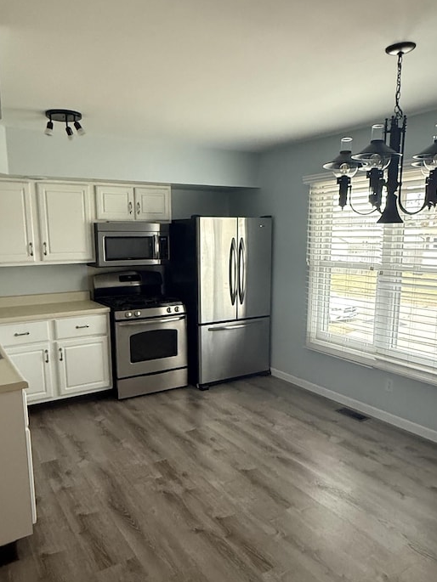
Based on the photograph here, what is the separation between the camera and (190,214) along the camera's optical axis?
16.7 ft

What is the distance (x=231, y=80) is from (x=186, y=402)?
279 centimetres

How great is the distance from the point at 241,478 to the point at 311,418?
115 centimetres

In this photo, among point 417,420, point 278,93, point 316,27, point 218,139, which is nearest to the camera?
point 316,27

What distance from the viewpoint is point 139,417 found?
3712 mm

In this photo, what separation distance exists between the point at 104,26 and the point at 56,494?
2.52m

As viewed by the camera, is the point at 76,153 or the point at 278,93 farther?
the point at 76,153

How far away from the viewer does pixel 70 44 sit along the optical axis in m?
1.97

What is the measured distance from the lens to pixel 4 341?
3.54 metres

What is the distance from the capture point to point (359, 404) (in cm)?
384

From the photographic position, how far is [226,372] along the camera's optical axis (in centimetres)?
452

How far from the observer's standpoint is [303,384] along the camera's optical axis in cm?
442

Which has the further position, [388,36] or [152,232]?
[152,232]

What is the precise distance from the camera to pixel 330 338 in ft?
13.5

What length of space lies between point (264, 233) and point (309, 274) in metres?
0.68

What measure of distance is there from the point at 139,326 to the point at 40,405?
1.16m

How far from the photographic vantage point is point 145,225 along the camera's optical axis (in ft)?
14.2

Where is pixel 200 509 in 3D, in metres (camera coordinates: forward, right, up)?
(2.44, -0.11, -1.27)

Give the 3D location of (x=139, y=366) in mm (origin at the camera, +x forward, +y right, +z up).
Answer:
(4140, -769, -741)

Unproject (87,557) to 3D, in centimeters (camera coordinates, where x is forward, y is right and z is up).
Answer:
(205, -65, -132)

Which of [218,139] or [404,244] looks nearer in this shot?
[404,244]

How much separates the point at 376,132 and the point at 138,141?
2470 mm

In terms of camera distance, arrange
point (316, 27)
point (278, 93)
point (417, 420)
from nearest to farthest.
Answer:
point (316, 27) < point (278, 93) < point (417, 420)
